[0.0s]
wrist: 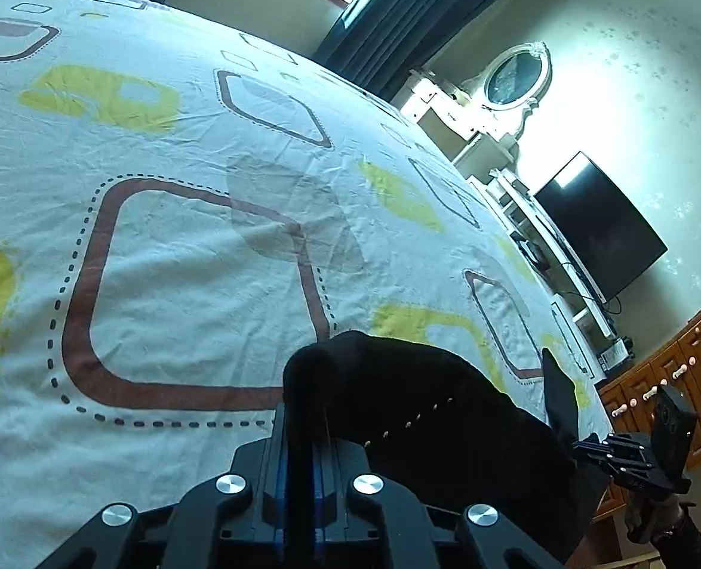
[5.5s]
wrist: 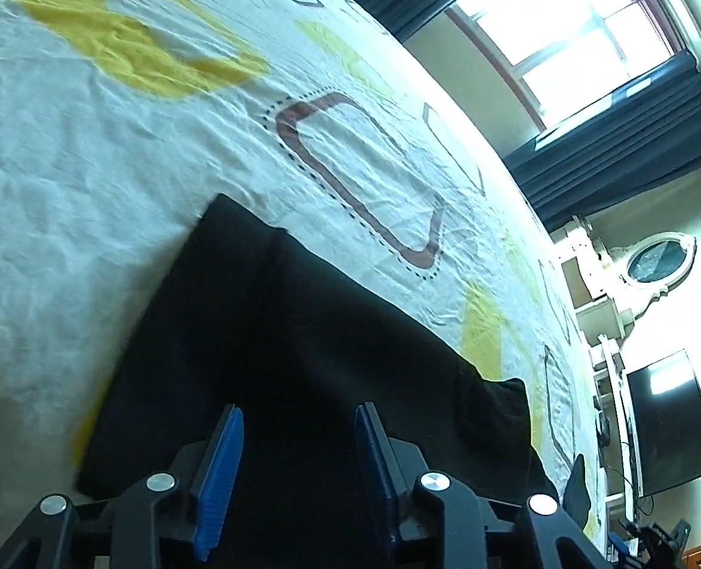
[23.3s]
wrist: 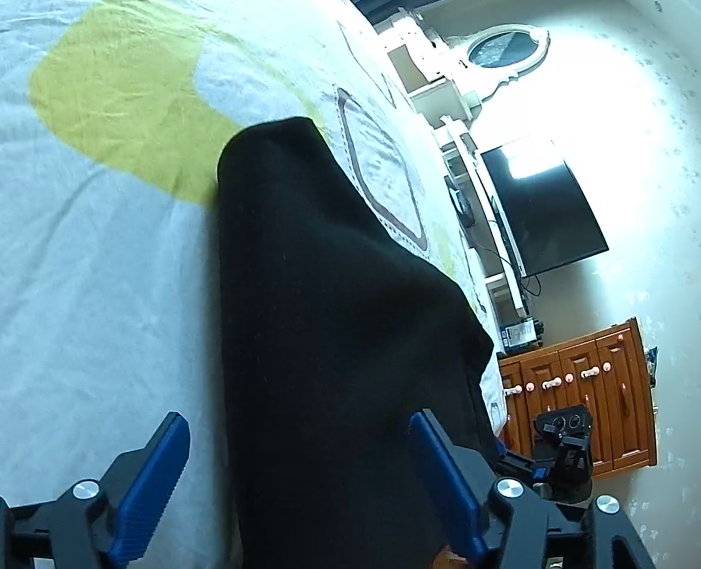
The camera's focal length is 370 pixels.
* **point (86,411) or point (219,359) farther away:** point (219,359)
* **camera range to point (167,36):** 18.5 cm
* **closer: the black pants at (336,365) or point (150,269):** point (150,269)
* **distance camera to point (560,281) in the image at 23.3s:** 187.1 cm
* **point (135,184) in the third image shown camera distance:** 13.6 cm
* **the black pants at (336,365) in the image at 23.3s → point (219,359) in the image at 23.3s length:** 5.2 cm
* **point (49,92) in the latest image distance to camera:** 10.3 cm
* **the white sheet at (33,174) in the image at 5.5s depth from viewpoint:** 11.4 cm
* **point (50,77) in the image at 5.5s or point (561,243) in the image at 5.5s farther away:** point (561,243) in the image at 5.5s
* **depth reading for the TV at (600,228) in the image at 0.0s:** 179.1 cm
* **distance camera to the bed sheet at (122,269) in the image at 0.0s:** 22.5 cm
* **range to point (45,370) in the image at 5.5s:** 9.4 cm
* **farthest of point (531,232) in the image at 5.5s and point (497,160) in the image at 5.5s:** point (497,160) in the image at 5.5s
